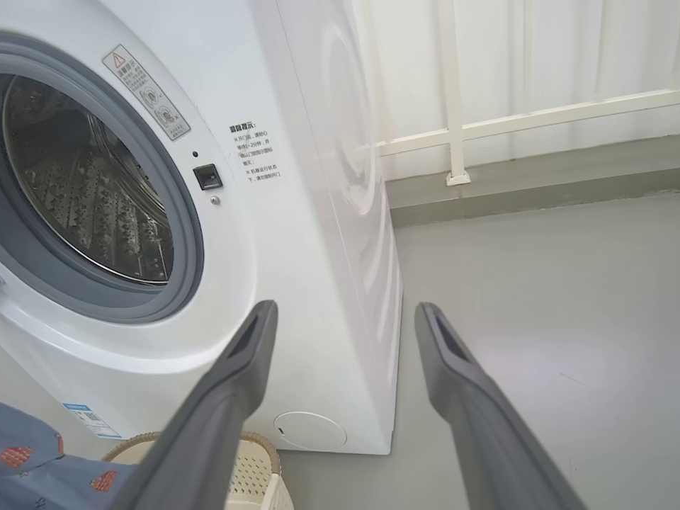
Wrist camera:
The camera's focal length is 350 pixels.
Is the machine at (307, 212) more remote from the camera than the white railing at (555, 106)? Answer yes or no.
No
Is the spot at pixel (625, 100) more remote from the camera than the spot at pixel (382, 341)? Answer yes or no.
Yes
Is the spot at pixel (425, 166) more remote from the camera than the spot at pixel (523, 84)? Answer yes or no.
Yes
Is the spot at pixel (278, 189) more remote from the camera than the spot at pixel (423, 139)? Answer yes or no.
No
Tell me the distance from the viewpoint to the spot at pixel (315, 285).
12.5 inches
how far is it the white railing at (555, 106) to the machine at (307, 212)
34.9 inches
